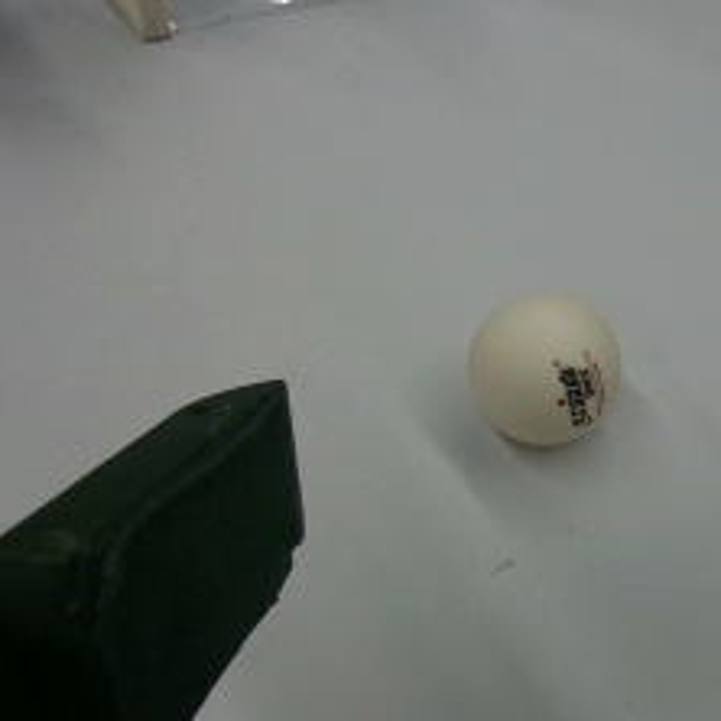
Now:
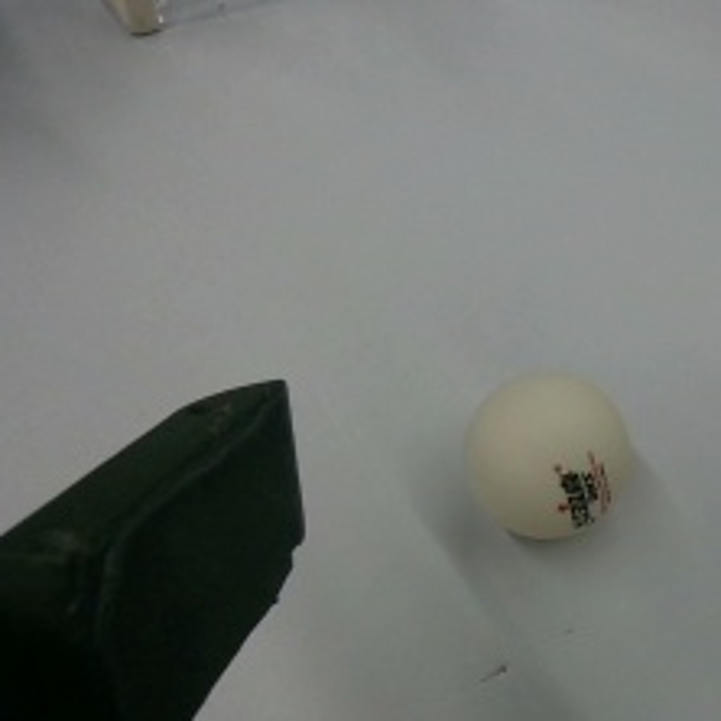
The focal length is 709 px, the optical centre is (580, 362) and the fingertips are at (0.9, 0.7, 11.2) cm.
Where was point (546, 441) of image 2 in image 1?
[544, 342]
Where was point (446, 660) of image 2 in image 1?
[454, 558]
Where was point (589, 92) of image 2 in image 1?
[573, 89]
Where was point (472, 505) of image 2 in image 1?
[474, 423]
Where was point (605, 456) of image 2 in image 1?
[600, 359]
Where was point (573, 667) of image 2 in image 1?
[575, 561]
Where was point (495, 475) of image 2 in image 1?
[496, 380]
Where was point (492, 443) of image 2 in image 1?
[493, 349]
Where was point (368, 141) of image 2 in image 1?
[369, 127]
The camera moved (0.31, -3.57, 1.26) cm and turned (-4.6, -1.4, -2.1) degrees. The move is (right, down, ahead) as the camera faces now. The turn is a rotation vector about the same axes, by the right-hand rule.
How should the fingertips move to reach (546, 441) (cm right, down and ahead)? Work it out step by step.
Match in image 1: (544, 342)
Lens distortion: small
Without the rotation = (544, 342) rotated by (4.6, 1.4, 2.1) degrees = (563, 284)
Shift in y = 284 - 441 = -157 px
Pixels from centre = 284 - 362 = -78 px
Depth = (focal length * move down - pixels from centre * move ahead) / shift = (709 * (-3.57) - (-78) * 1.26) / (-157) = (-2531.13 - (-98.28)) / (-157) = -2432.85 / (-157) = 15.5 cm
Right of the camera = (x - centre x) * depth / focal length = (546 - 580) * 15.5 / 709 = -0.7 cm
Down from the camera = (y - centre y) * depth / focal length = (441 - 362) * 15.5 / 709 = 1.7 cm
From the fingertips = (right, down, depth) - fingertips = (-0.7, 1.7, 15.5) - (0.9, 0.7, 11.2) = (-1.6, 1.0, 4.3) cm
Between the fingers? no
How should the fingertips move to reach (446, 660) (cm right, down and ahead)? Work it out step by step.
Match in image 1: (454, 558)
Lens distortion: small
Without the rotation = (454, 558) rotated by (4.6, 1.4, 2.1) degrees = (468, 493)
Shift in y = 493 - 660 = -167 px
Pixels from centre = 493 - 362 = 131 px
Depth = (focal length * move down - pixels from centre * move ahead) / shift = (709 * (-3.57) - 131 * 1.26) / (-167) = (-2531.13 - 165.06) / (-167) = -2696.19 / (-167) = 16.1 cm
Right of the camera = (x - centre x) * depth / focal length = (446 - 580) * 16.1 / 709 = -3.0 cm
Down from the camera = (y - centre y) * depth / focal length = (660 - 362) * 16.1 / 709 = 6.8 cm
From the fingertips = (right, down, depth) - fingertips = (-3.0, 6.8, 16.1) - (0.9, 0.7, 11.2) = (-3.9, 6.1, 4.9) cm
Between the fingers? no
